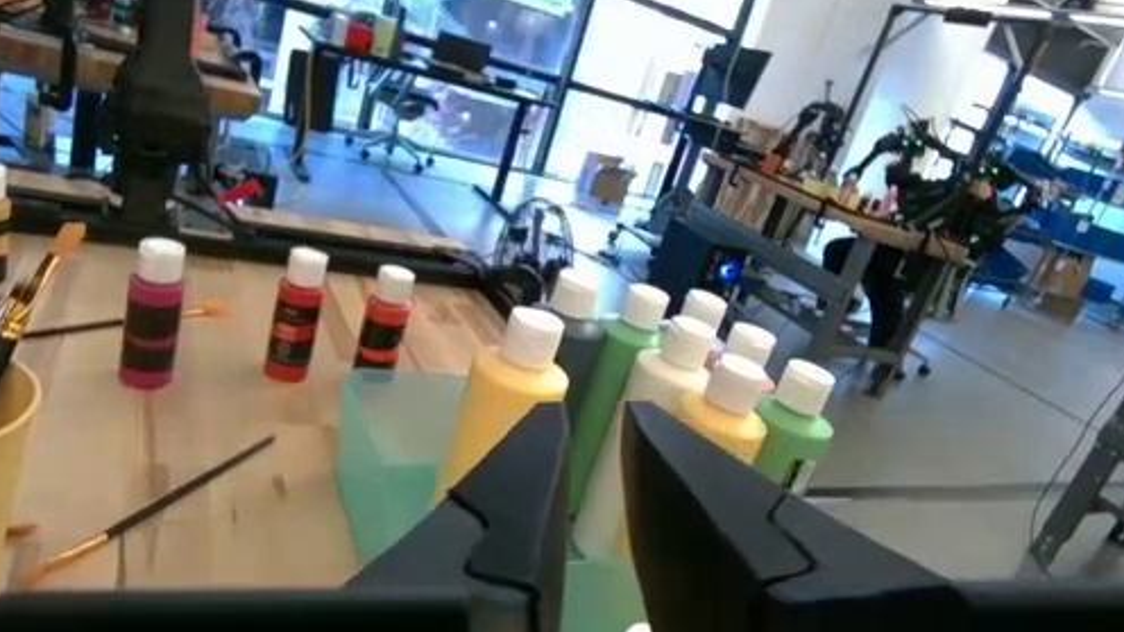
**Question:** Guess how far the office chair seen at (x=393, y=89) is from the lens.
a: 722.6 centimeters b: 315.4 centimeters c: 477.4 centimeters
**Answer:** c

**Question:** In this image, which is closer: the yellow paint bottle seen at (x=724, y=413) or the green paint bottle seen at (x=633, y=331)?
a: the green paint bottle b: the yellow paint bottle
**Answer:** b

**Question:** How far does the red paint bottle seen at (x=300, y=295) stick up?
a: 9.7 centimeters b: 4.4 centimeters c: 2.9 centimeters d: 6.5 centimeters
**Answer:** a

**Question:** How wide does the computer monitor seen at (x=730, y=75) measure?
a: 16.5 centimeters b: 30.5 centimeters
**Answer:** b

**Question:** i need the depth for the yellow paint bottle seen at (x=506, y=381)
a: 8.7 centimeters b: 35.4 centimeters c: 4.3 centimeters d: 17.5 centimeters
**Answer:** b

